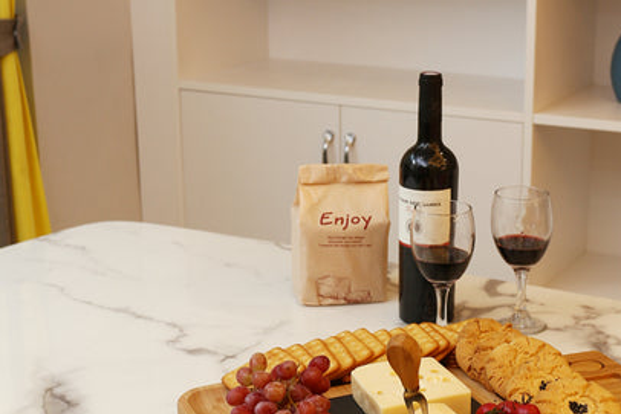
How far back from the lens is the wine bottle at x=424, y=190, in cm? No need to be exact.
Its depth is about 194 cm.
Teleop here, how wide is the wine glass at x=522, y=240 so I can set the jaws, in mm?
Approximately 65 mm.
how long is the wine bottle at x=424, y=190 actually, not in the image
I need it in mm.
It measures roughly 288 mm.
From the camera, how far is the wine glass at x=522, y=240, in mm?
1968 mm or so.
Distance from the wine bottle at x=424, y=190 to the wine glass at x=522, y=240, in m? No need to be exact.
I'd say 0.13 m.
